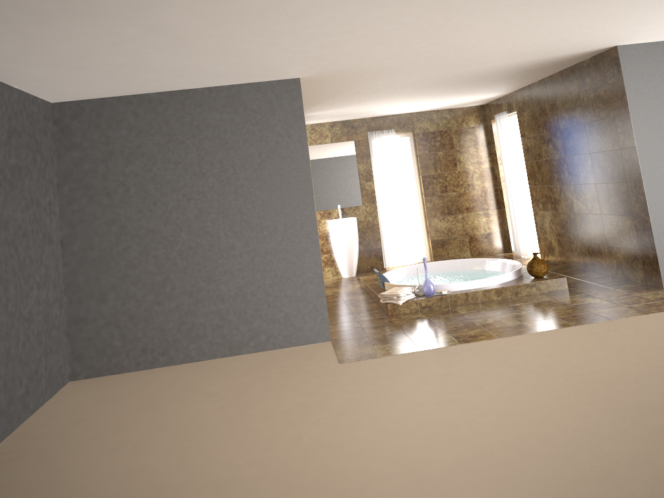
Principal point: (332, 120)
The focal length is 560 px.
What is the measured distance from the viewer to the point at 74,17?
313 centimetres

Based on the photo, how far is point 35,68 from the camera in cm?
403

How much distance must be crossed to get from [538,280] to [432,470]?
153 inches

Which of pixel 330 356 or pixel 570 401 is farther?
pixel 330 356

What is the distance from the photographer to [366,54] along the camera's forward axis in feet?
16.0

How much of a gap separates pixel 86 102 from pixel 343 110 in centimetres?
383

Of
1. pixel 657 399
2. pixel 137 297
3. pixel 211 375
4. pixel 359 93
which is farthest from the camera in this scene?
pixel 359 93

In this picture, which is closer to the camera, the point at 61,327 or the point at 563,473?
the point at 563,473

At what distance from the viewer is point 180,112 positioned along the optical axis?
5339 mm

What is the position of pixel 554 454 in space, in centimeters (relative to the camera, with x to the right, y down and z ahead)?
(106, 160, 268)

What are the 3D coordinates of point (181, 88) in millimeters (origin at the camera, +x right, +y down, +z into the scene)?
(-1424, -300, 5316)

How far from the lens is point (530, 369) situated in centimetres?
384

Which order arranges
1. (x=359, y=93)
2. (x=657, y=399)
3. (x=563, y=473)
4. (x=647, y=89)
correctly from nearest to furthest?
(x=563, y=473)
(x=657, y=399)
(x=647, y=89)
(x=359, y=93)

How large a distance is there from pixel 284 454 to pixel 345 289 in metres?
4.76

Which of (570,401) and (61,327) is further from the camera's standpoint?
(61,327)

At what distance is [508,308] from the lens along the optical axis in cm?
558

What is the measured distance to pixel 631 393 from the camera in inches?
128

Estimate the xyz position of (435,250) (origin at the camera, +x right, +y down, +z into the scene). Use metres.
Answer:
(1.70, 2.15, 9.22)

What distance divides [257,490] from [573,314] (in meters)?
3.49

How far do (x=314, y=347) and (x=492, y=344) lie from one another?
5.14 feet

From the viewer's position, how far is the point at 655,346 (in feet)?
13.0

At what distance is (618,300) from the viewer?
535 centimetres

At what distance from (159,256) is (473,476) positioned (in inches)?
135
